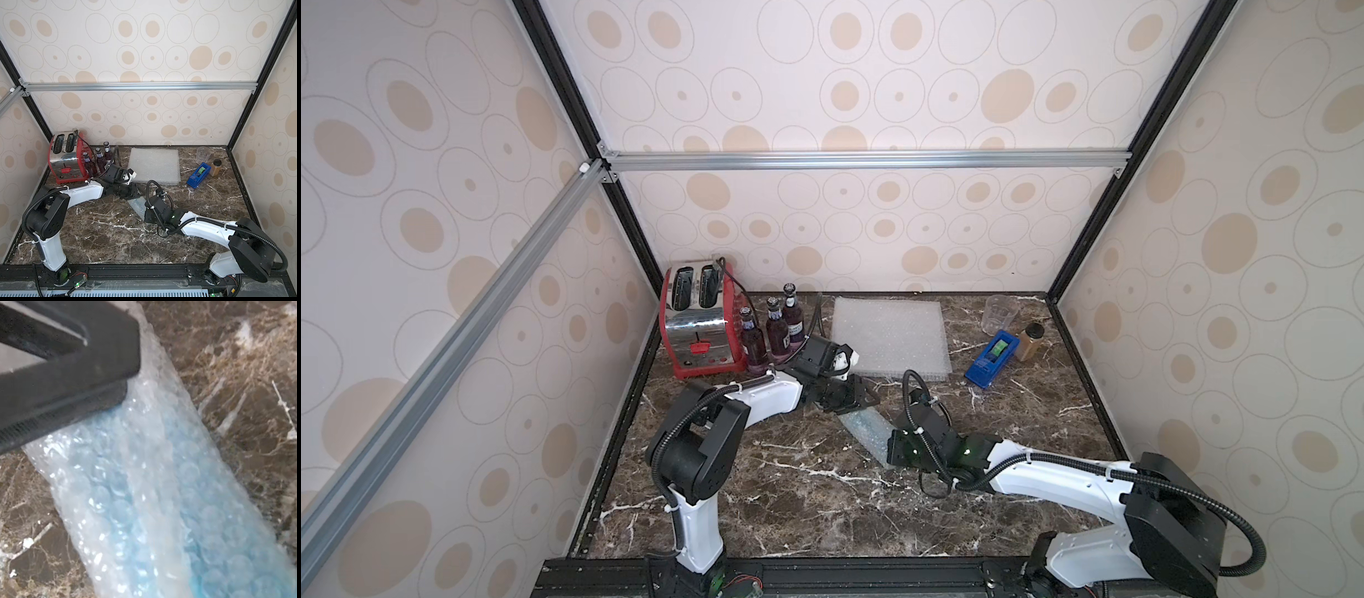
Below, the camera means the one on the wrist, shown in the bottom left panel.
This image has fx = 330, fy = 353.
point-to-point distance the surface at (133, 329)–the surface at (103, 380):
1.6 centimetres
depth reading for the surface at (195, 324):
19.8 centimetres
depth reading for the surface at (103, 380):
9.8 centimetres
farther from camera (the surface at (270, 320) vs the surface at (64, 590)):
the surface at (64, 590)
